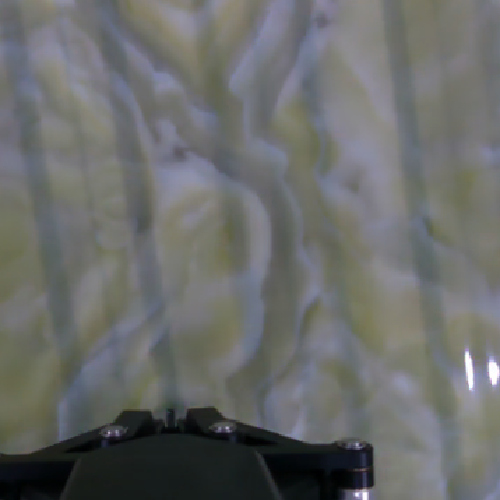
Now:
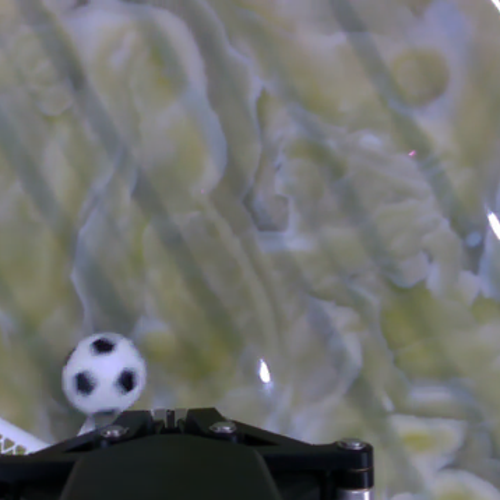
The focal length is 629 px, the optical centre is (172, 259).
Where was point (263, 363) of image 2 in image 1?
out of view
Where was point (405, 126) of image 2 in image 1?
[437, 385]
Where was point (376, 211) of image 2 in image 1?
[380, 455]
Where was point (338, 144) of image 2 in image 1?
[368, 378]
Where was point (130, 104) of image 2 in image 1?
[184, 265]
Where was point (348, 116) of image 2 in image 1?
[387, 355]
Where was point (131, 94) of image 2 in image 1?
[189, 256]
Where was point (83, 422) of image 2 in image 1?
out of view
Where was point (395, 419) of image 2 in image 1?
out of view
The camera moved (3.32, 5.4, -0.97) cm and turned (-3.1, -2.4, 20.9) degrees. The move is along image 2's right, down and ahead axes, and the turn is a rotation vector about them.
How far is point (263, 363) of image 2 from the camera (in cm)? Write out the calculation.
Same point in image 1: out of view, so can't triangulate
Estimated depth ≈ 29.9 cm
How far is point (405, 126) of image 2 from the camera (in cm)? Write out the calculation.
Same point in image 1: (437, 385)
Lens distortion: small
Corrected for the turn = (437, 385) rotated by (3.1, 2.4, -20.9) degrees = (489, 244)
Disparity in y = 244 − 126 = 118 px
Pixels from centre = 244 − 259 = -15 px
Depth = (focal length × move down − pixels from centre × move ahead) ÷ disparity = (629 × 5.4 − (-15) × (-0.97)) ÷ 118 = (3396.6 − 14.55) ÷ 118 = 3382.05 ÷ 118 = 28.7 cm
